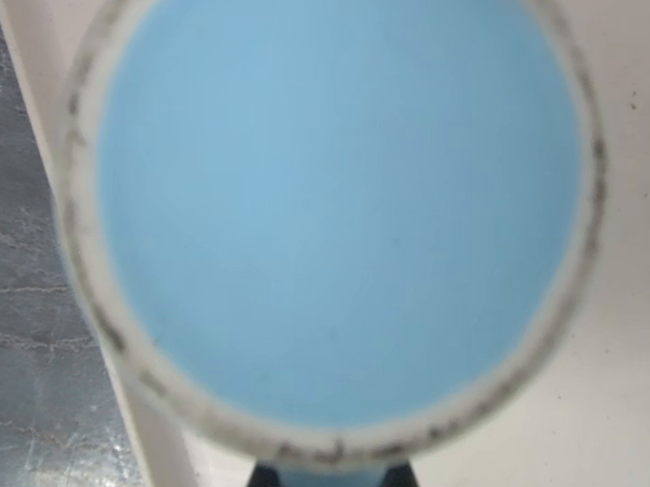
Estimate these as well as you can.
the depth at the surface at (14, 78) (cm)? 15.3
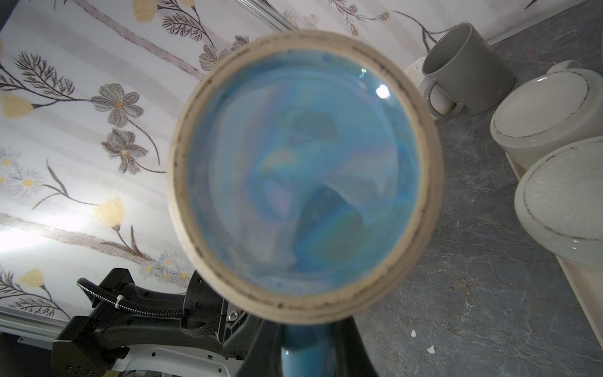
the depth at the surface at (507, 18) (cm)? 40.1
